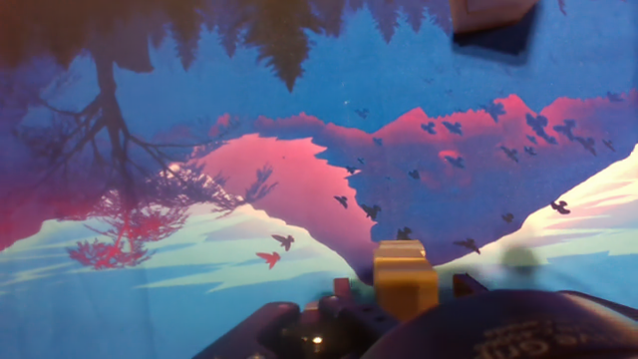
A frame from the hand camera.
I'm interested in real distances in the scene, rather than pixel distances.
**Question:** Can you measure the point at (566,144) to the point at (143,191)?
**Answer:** 35.6 centimeters

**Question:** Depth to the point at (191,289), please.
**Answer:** 39.1 centimeters

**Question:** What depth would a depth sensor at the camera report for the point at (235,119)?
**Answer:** 38.3 centimeters

